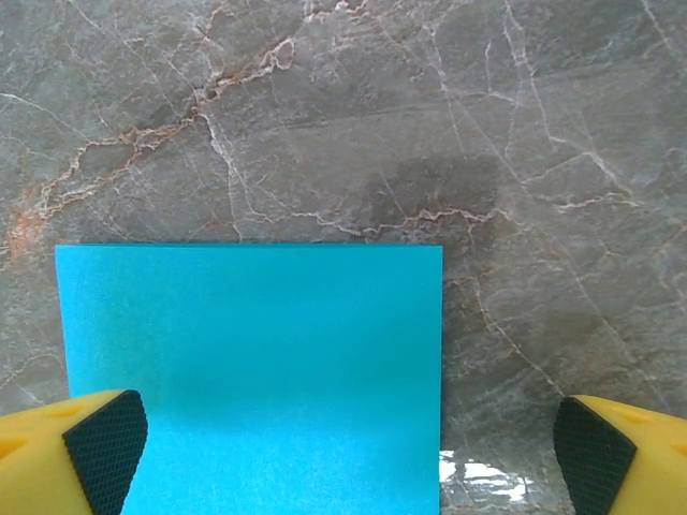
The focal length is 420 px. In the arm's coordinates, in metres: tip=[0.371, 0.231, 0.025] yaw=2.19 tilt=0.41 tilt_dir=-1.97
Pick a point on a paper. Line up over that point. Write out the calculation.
Paper: pixel (282, 364)
Where the gripper would land: (353, 403)
Error right in the image ≈ -0.016 m
Error up in the image ≈ 0.008 m
Image right, in the arm's axes = (cos(yaw), sin(yaw)) = (cos(2.19), sin(2.19)) = (-0.580, 0.814)
Image up, in the arm's axes = (-sin(yaw), cos(yaw)) = (-0.814, -0.580)
Move = error right · image right + error up · image up = -0.016 · (-0.580, 0.814) + 0.008 · (-0.814, -0.580) = (0.003, -0.018) m
Goal = tip + move = (0.371, 0.231) + (0.003, -0.018) = (0.374, 0.213) m
Length of the move = √(0.003² + (-0.018)²) = 0.018 m
Lined up before moving (within 0.02 m)? 0.018 < 0.02, so yes
